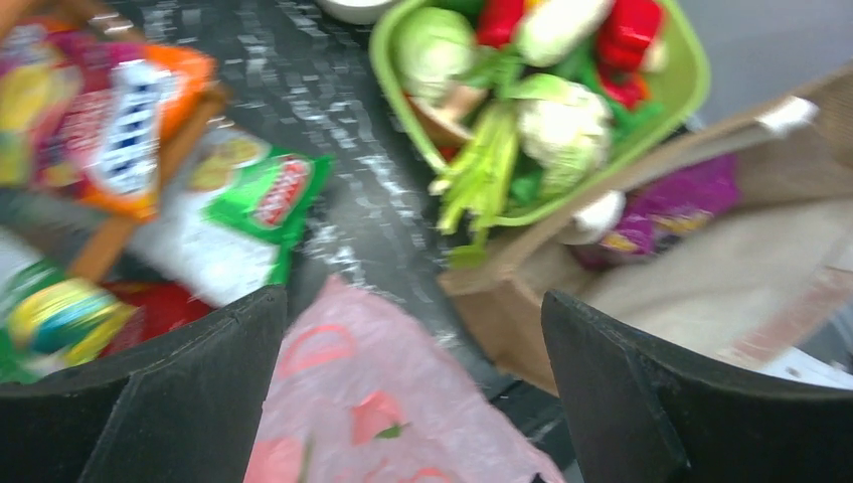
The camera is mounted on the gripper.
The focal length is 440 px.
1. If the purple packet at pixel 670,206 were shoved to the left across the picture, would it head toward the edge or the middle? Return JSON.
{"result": "the middle"}
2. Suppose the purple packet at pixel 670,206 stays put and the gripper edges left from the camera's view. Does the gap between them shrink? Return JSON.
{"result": "no"}
